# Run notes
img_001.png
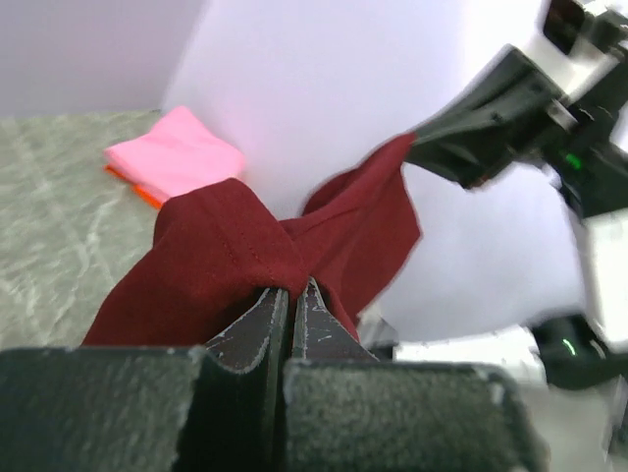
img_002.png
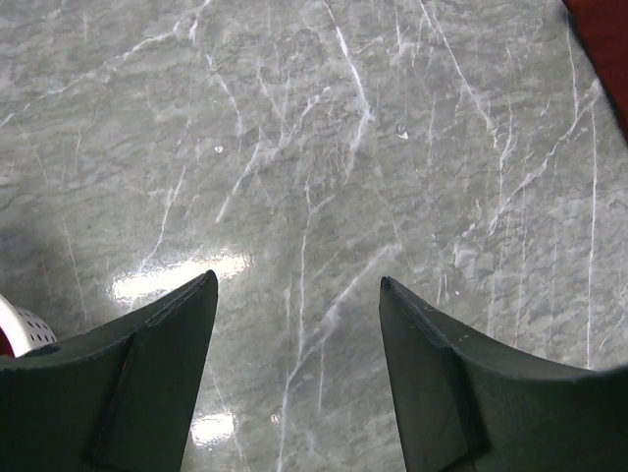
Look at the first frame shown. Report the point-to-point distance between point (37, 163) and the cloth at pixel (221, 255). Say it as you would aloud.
twenty-six inches
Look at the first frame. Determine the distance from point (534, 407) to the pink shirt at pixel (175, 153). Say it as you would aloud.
forty inches
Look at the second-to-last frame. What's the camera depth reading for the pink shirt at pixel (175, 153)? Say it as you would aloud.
thirty-one inches
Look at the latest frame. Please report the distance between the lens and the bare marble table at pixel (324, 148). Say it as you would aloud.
fourteen inches
